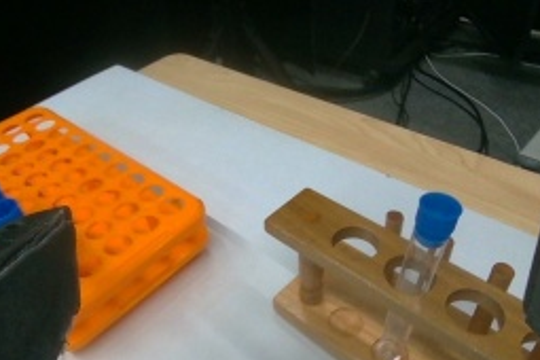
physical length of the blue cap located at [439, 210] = 21 millimeters
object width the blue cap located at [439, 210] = 14 millimeters
